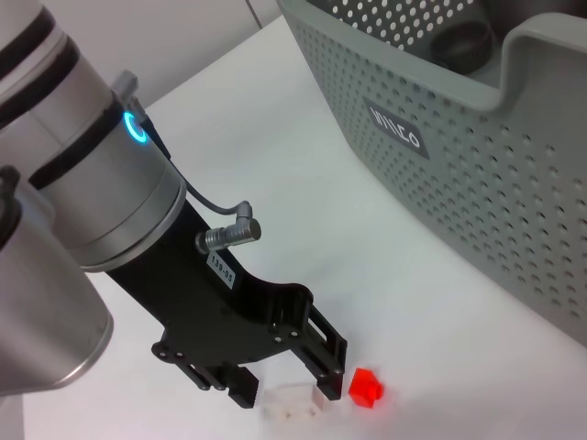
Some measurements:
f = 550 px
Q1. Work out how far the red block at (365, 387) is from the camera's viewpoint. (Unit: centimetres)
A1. 30.1 centimetres.

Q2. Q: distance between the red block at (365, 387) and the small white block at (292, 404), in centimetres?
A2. 4.5 centimetres.

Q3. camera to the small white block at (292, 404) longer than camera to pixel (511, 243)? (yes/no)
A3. Yes.

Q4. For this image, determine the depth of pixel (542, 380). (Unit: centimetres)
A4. 27.7 centimetres.

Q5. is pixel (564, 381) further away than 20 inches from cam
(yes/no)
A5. No.

